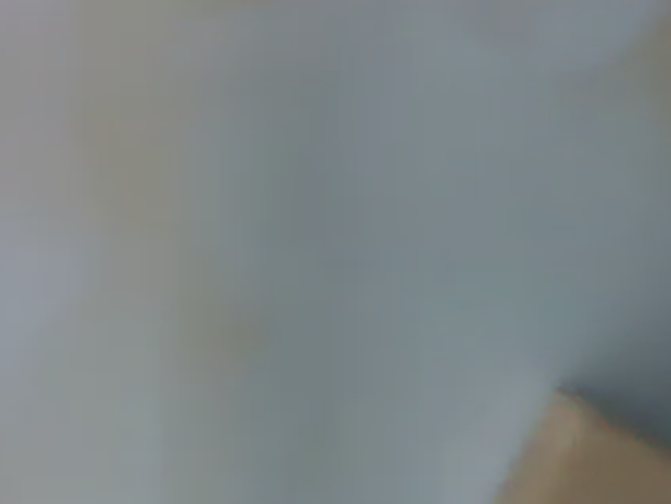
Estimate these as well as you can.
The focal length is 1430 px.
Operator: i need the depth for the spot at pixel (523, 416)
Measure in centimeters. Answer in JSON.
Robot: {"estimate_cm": 40.2}
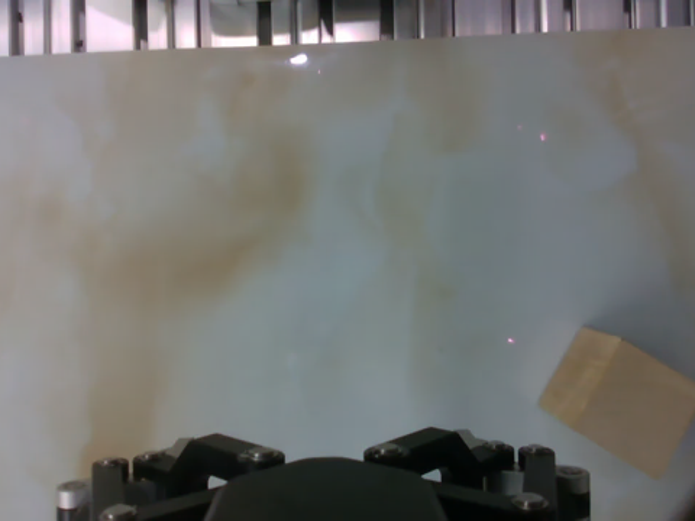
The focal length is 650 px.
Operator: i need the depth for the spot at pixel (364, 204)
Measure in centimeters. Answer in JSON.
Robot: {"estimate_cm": 42.3}
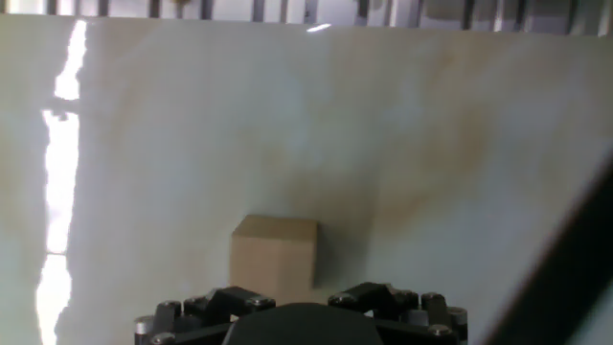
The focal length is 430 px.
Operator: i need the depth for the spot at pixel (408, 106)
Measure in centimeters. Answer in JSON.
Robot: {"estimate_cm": 33.5}
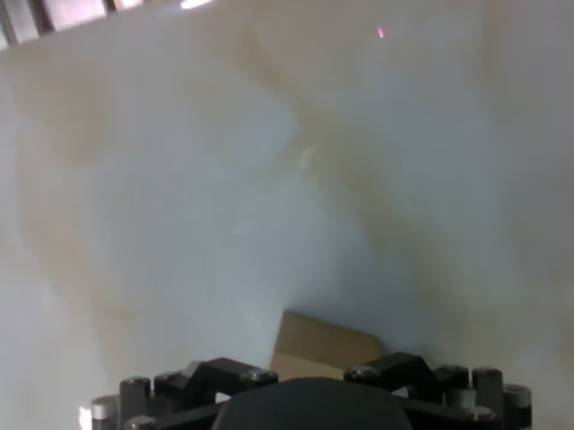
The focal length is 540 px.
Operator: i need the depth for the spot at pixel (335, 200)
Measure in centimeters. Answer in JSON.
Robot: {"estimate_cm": 30.7}
